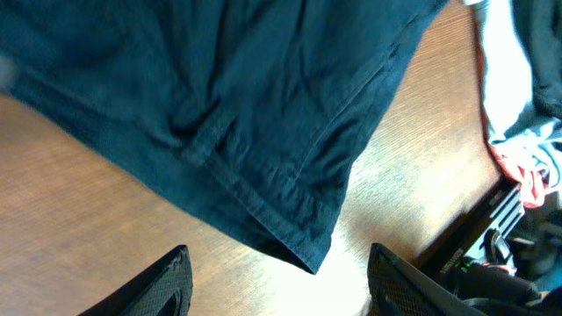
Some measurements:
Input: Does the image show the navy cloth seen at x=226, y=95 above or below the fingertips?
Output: above
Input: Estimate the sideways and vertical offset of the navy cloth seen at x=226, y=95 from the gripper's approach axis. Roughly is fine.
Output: left by 3cm and up by 3cm
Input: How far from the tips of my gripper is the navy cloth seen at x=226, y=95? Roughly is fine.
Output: 10cm
